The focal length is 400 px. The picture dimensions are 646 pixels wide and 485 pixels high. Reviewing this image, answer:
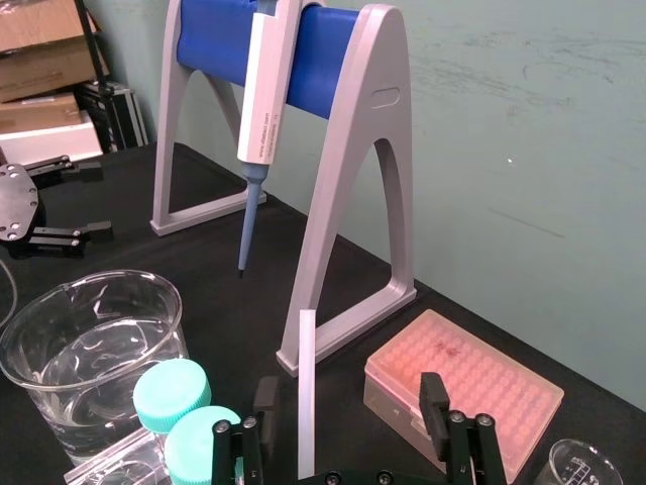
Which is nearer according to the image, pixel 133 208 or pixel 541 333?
pixel 133 208

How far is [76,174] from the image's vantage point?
14.49 inches

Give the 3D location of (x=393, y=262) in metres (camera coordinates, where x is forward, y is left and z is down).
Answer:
(0.396, -0.066, 0.013)

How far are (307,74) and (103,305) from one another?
0.705 ft

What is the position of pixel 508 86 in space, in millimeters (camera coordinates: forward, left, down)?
(556, -256, -229)

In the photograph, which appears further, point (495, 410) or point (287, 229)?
point (287, 229)

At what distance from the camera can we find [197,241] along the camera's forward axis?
501 millimetres

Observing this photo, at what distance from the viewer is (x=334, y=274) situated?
18.10 inches

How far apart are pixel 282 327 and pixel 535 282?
1.516 feet

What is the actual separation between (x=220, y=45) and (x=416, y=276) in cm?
60.0

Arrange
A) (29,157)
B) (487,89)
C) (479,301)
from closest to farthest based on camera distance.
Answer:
(487,89), (479,301), (29,157)

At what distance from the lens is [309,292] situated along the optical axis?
299 mm

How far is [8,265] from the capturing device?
45.6 cm

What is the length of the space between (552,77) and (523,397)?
43.5 centimetres

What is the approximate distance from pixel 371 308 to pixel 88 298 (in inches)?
9.53

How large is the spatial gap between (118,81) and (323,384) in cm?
175.9

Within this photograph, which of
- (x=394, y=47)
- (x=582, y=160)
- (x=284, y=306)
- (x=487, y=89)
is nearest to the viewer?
(x=394, y=47)

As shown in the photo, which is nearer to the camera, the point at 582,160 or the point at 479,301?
the point at 582,160

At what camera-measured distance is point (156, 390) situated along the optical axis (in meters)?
0.186

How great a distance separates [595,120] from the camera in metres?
0.499

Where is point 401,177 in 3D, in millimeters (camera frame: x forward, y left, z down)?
(315, -59, -57)

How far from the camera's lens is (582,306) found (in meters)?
0.603

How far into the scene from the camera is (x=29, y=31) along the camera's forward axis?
1340 millimetres
